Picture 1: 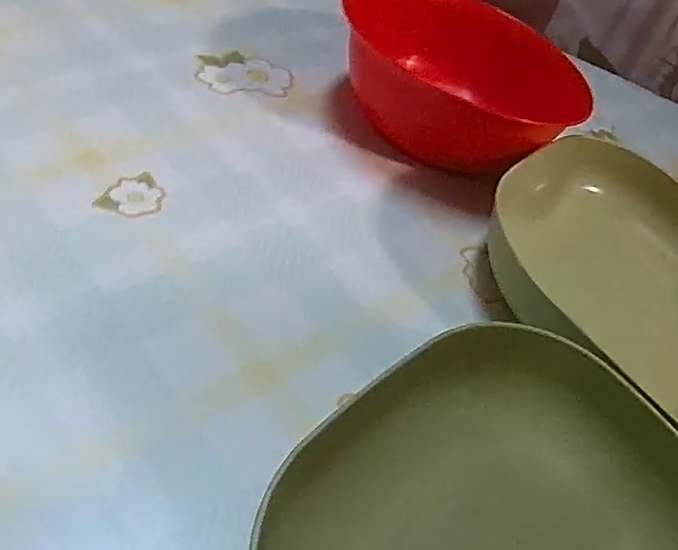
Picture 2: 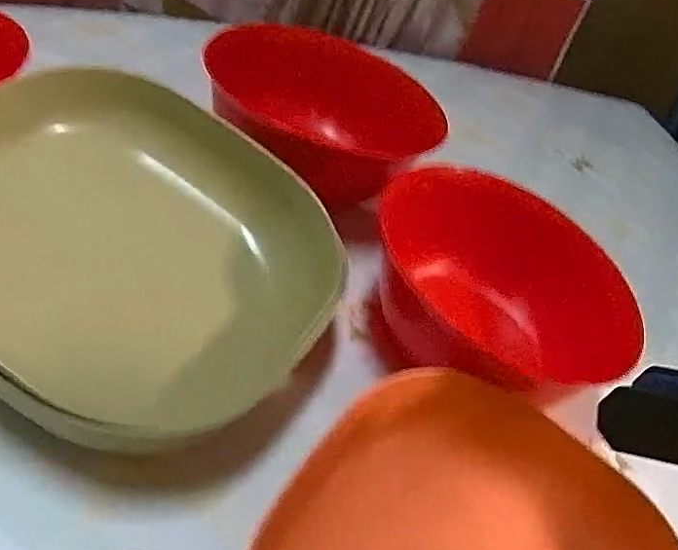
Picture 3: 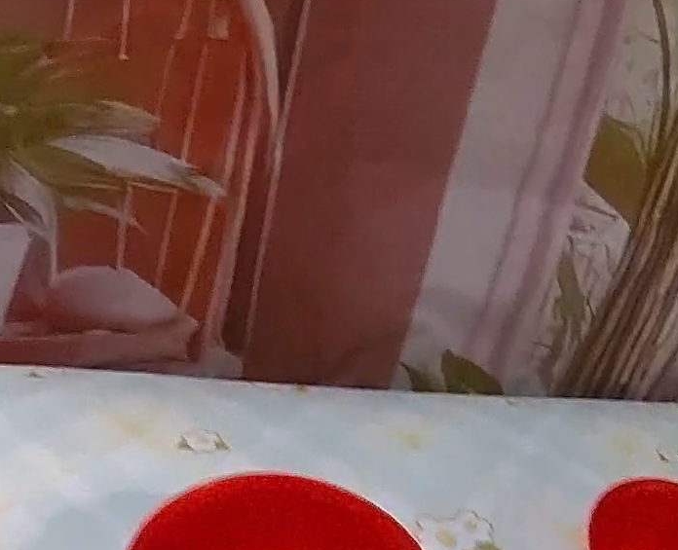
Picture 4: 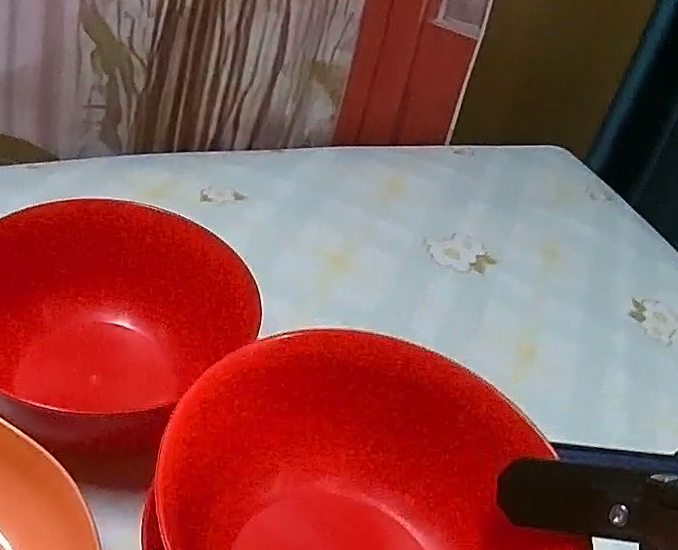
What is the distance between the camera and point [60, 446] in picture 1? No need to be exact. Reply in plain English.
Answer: Measured from the camera, point [60, 446] in picture 1 is 0.17 meters away.
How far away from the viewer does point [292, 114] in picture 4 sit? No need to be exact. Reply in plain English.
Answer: The image puts point [292, 114] in picture 4 at a depth of 0.49 meters.
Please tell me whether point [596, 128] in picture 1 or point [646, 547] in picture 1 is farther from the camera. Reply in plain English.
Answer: Of the two, point [596, 128] in picture 1 and point [646, 547] in picture 1, the farther is point [596, 128] in picture 1.
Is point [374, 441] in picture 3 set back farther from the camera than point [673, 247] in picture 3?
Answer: No
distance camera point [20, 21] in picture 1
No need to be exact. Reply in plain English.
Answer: The range from the camera to point [20, 21] in picture 1 is 0.30 meters.
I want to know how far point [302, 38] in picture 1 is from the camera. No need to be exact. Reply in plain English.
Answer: Relative to the camera, point [302, 38] in picture 1 sits at a depth of 0.35 meters.
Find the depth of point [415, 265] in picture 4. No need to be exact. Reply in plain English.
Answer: Seen from the camera, point [415, 265] in picture 4 lies at a depth of 0.38 meters.
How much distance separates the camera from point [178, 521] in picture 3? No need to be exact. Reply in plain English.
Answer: From where the picture was taken, point [178, 521] in picture 3 is about 0.24 meters away.
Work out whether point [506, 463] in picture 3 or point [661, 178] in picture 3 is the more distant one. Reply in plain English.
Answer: Of point [506, 463] in picture 3 and point [661, 178] in picture 3, the one sitting further away is point [661, 178] in picture 3.
